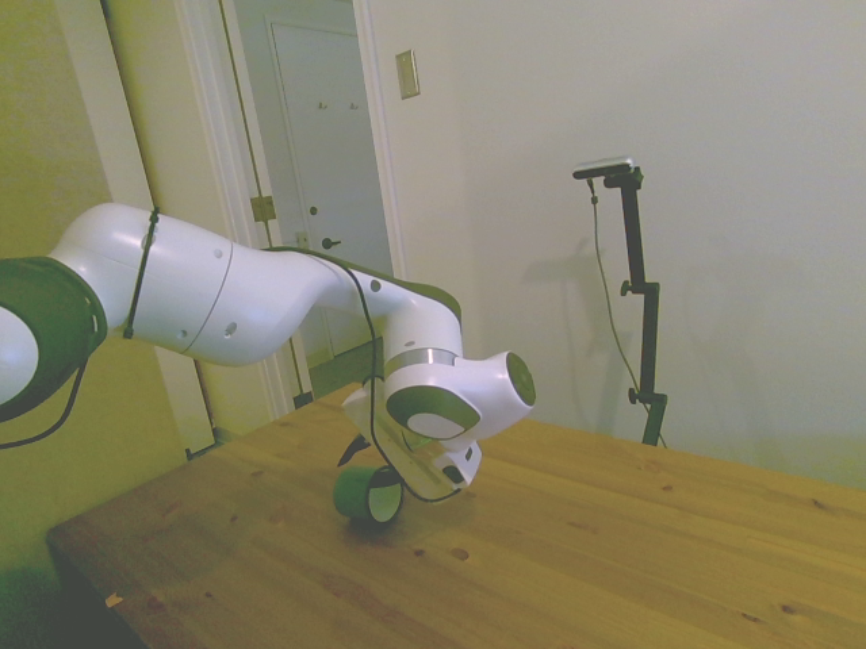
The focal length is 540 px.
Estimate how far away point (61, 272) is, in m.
0.361
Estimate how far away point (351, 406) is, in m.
0.732
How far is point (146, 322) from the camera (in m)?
0.415
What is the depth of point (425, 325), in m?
0.612
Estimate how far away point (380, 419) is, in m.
0.726
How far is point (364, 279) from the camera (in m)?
0.590
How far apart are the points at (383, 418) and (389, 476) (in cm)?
11.1
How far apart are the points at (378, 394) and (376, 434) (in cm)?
6.9
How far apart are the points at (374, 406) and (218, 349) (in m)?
0.297
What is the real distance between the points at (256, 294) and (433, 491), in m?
0.422
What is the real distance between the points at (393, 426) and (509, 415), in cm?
18.1
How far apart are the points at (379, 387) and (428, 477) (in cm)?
14.6
